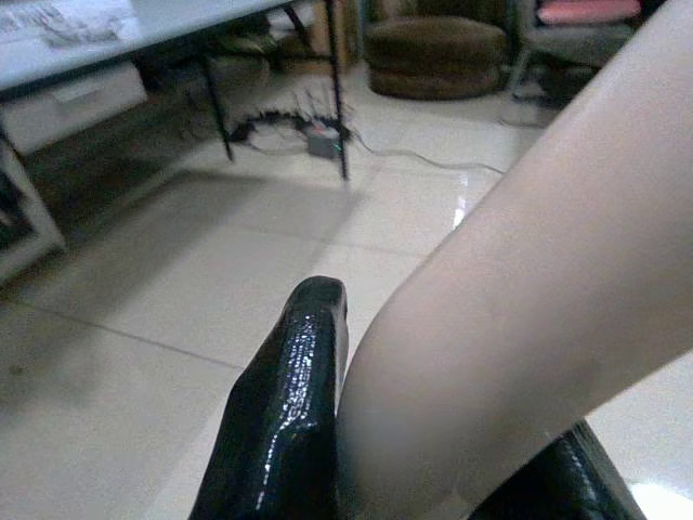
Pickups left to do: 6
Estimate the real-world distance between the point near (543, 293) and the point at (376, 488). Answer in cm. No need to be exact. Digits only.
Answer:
3
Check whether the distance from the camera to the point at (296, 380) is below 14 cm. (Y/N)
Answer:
Y
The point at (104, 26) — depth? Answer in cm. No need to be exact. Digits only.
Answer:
79
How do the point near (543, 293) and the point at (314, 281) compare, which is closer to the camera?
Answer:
point near (543, 293)
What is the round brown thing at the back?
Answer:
A cushioned seat
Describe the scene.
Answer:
A shiny black gripper is close to the camera, with a smooth, pale beige object extending from it to the upper right. Behind it is a room with a pale tiled floor, a table with thin dark legs and cables lying on the floor. A round brown seat and a chair with something pink on it are at the back.
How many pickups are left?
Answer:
There are 6 pickups left.
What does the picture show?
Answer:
It shows a glossy black gripper and a smooth beige object above a tiled floor, with furniture and cables in the background.
